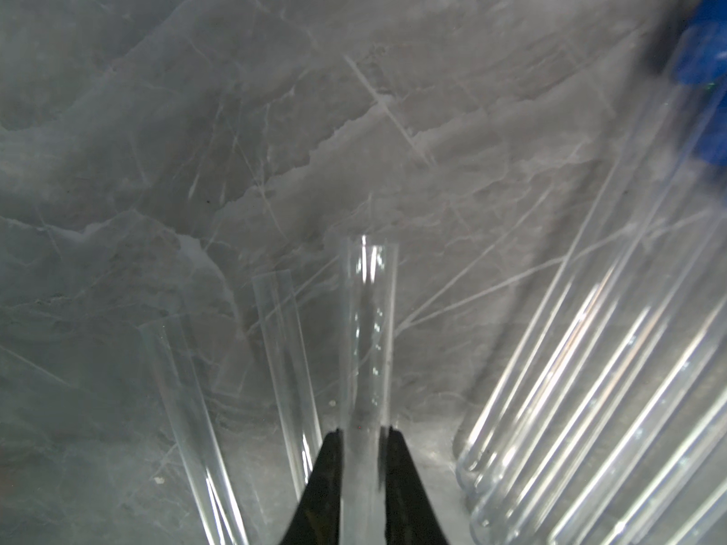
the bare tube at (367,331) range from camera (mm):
120
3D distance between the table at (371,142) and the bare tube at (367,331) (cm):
7
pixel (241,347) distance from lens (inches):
5
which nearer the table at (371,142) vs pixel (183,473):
table at (371,142)
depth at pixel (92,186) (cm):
15
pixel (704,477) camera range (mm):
94
